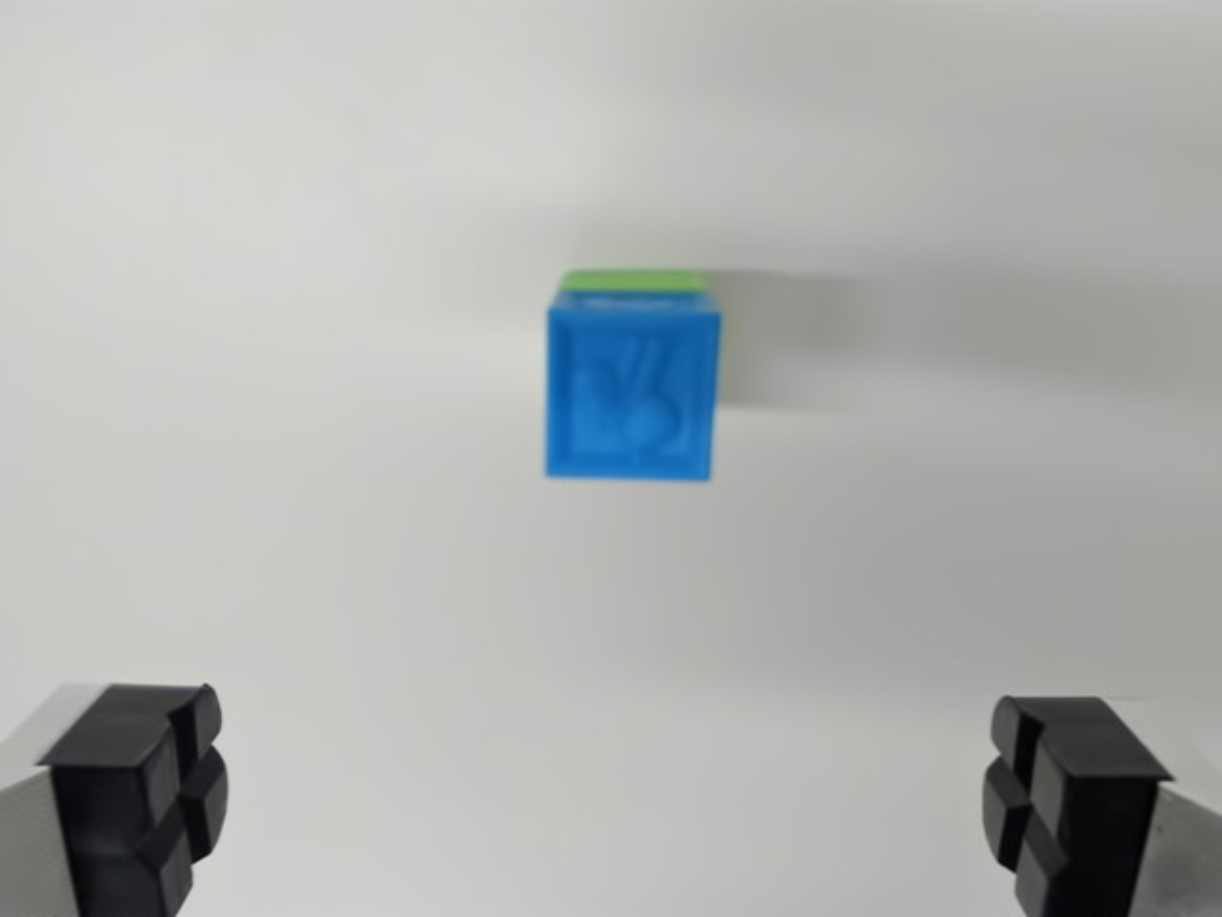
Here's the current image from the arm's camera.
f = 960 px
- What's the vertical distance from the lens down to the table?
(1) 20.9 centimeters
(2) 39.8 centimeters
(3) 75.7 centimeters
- (2) 39.8 centimeters
